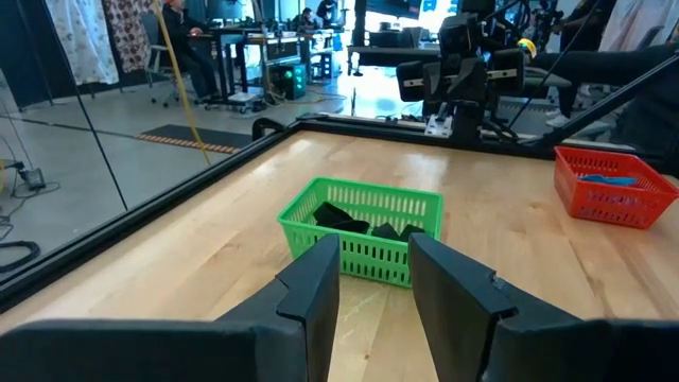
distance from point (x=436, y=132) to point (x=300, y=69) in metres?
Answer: Straight-line distance, point (x=436, y=132) to point (x=300, y=69): 3.49 metres.
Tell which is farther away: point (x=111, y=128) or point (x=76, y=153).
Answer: Of point (x=111, y=128) and point (x=76, y=153), the one with the larger depth is point (x=111, y=128).
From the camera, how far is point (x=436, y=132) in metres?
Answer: Along the camera's viewing axis, point (x=436, y=132) is 0.72 metres out.
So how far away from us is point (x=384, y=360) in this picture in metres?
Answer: The estimated depth of point (x=384, y=360) from the camera is 0.26 metres.
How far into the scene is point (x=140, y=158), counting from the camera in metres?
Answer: The distance from the camera to point (x=140, y=158) is 2.81 metres.
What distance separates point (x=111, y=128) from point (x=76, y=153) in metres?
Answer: The real-world distance between point (x=111, y=128) and point (x=76, y=153) is approximately 0.58 metres.
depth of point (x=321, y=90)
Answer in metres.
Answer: Point (x=321, y=90) has a depth from the camera of 4.28 metres.
